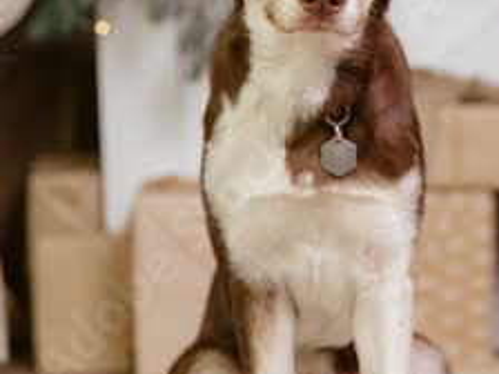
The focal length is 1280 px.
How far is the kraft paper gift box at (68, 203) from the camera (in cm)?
328.9
